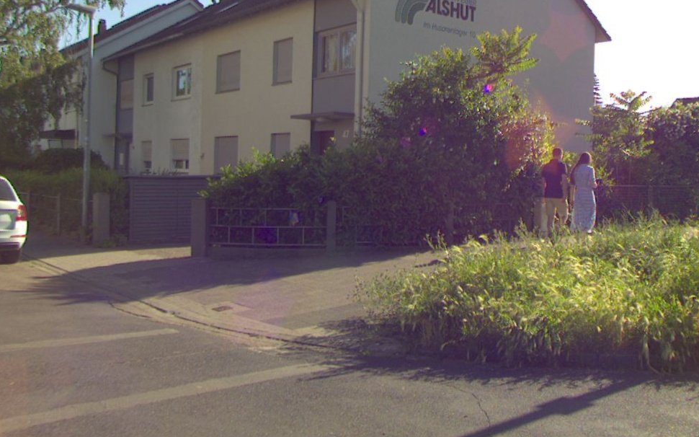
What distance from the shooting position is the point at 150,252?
42.8ft

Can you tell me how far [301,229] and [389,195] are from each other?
1621 millimetres

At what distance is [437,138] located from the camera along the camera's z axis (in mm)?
13134

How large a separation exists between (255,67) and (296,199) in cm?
1128

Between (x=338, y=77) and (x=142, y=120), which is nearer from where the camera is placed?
(x=338, y=77)

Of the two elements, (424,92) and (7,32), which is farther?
(7,32)

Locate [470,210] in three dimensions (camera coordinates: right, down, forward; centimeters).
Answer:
(223, -14, 1321)

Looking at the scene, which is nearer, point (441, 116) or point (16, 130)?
point (441, 116)

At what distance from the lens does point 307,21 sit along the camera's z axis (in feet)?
66.6

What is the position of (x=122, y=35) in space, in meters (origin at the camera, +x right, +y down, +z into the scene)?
(-10.60, -8.19, 32.83)

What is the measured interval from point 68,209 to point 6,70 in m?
12.3

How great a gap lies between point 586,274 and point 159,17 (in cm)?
3053

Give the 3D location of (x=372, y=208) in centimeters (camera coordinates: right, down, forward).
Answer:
(40, -17, 1230)

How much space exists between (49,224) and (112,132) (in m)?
15.8

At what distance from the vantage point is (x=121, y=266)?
1134 cm

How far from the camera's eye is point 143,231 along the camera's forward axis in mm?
15014

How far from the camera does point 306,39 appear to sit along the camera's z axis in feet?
66.6

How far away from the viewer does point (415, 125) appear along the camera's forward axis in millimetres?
13242

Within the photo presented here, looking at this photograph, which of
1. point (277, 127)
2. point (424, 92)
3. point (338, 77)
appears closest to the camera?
point (424, 92)

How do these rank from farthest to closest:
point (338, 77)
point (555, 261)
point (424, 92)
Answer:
point (338, 77) → point (424, 92) → point (555, 261)

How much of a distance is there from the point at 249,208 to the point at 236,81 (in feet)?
41.7

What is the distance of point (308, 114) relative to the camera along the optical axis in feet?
62.8

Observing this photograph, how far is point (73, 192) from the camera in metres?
15.4
